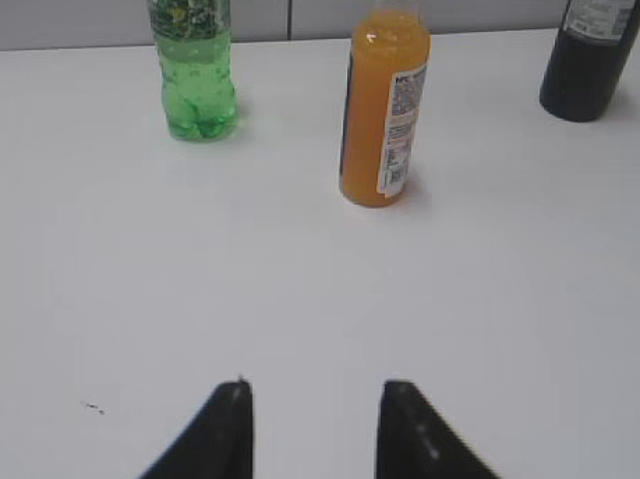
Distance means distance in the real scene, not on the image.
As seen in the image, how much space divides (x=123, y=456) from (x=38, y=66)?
1.360 ft

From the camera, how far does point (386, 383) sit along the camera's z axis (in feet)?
1.293

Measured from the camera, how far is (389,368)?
42.0cm

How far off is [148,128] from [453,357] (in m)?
0.323

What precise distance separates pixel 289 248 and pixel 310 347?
0.089 meters

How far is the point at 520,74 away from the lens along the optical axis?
26.92 inches

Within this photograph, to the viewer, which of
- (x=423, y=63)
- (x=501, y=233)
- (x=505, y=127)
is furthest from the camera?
(x=505, y=127)

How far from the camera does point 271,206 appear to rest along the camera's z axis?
52.3 cm

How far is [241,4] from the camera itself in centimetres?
66.9

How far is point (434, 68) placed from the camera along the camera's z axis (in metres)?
0.680

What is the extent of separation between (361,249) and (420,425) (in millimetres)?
395

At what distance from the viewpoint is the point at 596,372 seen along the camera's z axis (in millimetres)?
426

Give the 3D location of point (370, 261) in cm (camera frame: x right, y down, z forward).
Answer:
(3.6, 1.5, 48.6)

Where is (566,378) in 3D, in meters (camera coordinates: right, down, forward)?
(0.150, 0.085, 0.422)

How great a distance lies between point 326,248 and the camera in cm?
49.4

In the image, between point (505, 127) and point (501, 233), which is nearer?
point (501, 233)

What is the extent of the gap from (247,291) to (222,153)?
15.3 cm

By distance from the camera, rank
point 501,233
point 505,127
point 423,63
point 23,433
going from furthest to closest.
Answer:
point 505,127, point 501,233, point 423,63, point 23,433

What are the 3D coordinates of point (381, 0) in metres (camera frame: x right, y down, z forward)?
(0.037, -0.145, 0.420)

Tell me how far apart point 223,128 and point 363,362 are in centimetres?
25.3

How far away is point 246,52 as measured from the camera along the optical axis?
0.684m

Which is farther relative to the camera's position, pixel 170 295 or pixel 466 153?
pixel 466 153
